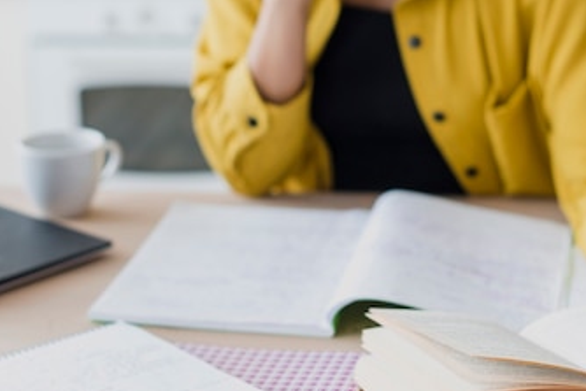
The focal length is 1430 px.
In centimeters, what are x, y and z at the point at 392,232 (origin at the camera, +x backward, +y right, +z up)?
(-143, 10, -4)

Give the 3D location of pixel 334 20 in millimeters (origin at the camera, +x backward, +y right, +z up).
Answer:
(-1839, 53, 227)

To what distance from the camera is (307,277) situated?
1390 mm

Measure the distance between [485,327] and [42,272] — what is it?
20.0 inches

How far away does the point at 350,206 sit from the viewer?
5.34 feet

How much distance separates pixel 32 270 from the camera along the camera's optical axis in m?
1.39

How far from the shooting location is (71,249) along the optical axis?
1442mm

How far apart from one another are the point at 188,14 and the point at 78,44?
0.81 feet

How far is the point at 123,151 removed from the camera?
3.07 metres

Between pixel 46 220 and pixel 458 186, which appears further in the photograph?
pixel 458 186

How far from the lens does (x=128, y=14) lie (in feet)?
9.57

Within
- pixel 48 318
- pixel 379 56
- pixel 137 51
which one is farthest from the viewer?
pixel 137 51

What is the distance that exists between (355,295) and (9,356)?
304mm

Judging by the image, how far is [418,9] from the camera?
1.83 meters

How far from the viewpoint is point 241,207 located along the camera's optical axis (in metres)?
1.61

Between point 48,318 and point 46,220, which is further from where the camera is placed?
point 46,220

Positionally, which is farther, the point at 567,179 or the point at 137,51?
the point at 137,51

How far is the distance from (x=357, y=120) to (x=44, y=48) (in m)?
1.27

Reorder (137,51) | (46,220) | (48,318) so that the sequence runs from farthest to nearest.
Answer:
(137,51), (46,220), (48,318)

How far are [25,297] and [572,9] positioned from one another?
786 mm

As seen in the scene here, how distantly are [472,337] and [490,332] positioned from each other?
0.12 ft

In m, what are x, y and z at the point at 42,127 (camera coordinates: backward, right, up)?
(-3.05, -0.54, 0.15)

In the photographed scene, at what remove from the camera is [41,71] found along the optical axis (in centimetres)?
299
